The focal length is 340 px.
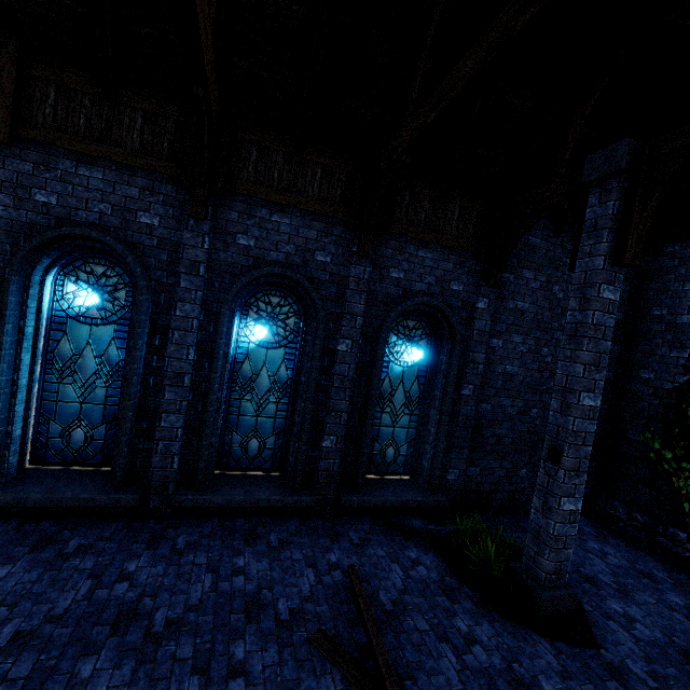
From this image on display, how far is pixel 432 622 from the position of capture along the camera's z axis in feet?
15.7

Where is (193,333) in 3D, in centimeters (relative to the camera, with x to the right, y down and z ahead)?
(-264, -20, 600)

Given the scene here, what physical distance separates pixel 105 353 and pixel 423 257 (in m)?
6.26

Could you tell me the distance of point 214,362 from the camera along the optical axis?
597 cm

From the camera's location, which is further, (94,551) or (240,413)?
(240,413)

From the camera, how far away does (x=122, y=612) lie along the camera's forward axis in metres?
4.20

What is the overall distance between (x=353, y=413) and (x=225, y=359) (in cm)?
270

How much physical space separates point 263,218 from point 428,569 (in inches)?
267

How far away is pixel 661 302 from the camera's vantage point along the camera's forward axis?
27.5 ft

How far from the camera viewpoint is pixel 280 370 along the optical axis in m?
6.94

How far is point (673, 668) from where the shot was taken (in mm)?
4652

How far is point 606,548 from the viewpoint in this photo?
7566 mm

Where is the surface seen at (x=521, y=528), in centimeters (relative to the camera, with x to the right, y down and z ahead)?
(400, 417, 783)

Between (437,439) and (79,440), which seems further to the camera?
(437,439)

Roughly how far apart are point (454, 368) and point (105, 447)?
6.84 metres

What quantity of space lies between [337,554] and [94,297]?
6.10 m

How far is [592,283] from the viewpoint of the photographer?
16.6 feet

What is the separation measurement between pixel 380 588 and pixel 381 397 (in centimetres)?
347

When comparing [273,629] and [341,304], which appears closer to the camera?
[273,629]

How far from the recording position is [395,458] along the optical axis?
784cm

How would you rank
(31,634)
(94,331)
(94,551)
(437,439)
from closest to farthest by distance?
(31,634) → (94,551) → (94,331) → (437,439)

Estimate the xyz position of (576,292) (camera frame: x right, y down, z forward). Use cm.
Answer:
(353, -80, 527)

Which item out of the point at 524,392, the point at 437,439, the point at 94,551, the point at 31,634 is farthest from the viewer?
the point at 524,392
